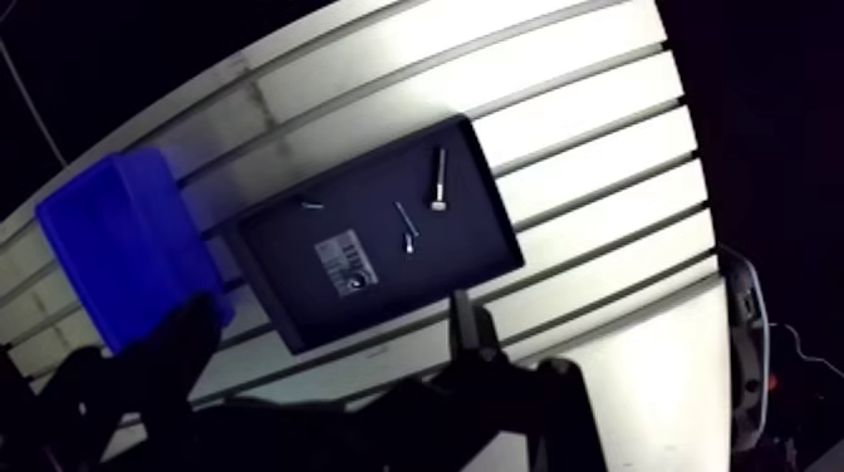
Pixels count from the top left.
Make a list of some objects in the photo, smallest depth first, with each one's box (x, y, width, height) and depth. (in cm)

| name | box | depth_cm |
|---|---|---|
| metal bolt | [431, 148, 16, 63] | 36.1 |
| black tray | [226, 117, 298, 236] | 38.4 |
| blue plastic bin | [36, 149, 198, 204] | 38.4 |

